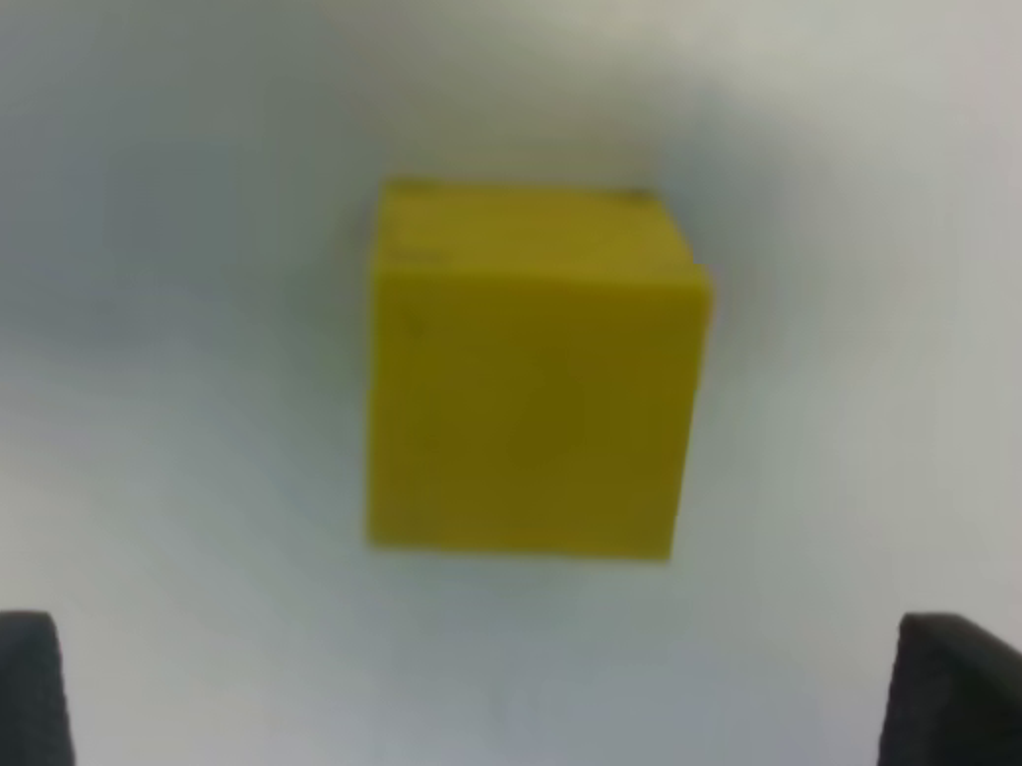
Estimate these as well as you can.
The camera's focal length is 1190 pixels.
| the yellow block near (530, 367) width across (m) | 0.04 |
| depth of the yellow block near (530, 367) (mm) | 136 |
